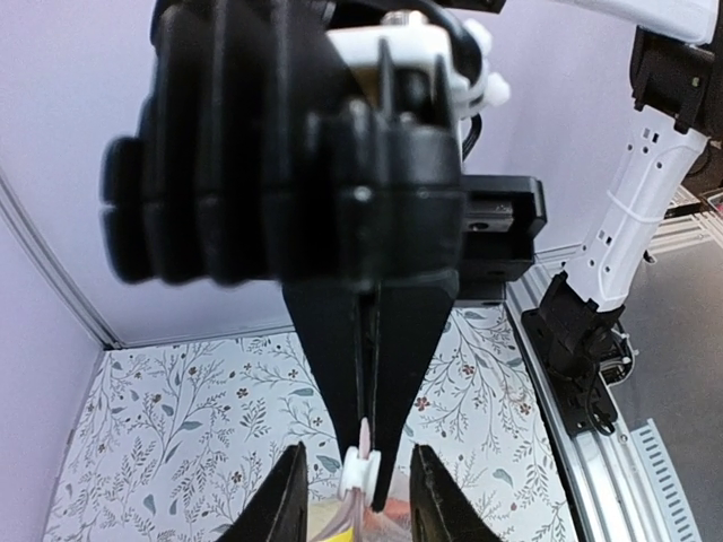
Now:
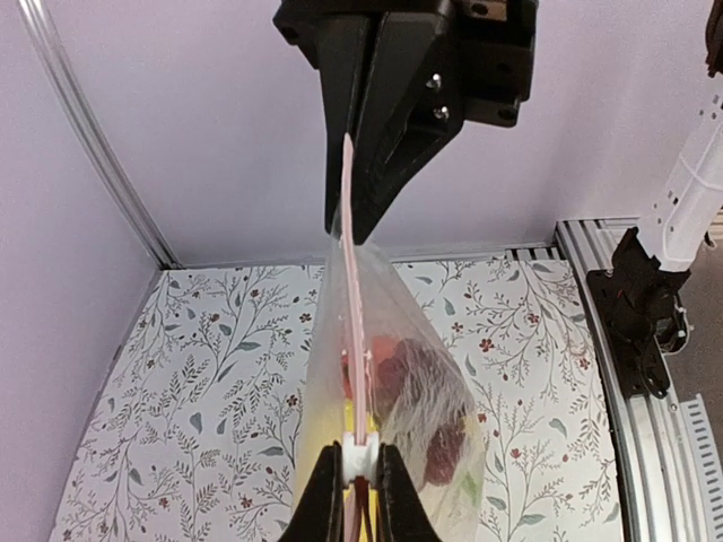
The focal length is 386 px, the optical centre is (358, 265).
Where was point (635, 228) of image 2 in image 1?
[563, 273]
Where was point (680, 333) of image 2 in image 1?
[625, 360]
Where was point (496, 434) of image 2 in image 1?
hidden
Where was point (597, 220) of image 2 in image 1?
hidden
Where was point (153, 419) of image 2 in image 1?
[109, 503]
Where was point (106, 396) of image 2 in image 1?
[64, 482]
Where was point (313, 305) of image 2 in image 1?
[249, 379]
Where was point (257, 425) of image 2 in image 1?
[206, 503]
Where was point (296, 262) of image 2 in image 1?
[230, 335]
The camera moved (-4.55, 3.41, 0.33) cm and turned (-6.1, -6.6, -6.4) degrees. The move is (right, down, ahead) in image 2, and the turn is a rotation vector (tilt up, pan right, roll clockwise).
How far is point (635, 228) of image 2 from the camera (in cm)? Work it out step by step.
Same point in image 1: (563, 273)
Lens distortion: too large to triangulate
Depth by eye ≈ 33.7 cm
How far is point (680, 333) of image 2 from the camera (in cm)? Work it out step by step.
Same point in image 1: (625, 360)
Lens distortion: too large to triangulate
Depth by eye ≈ 39.0 cm
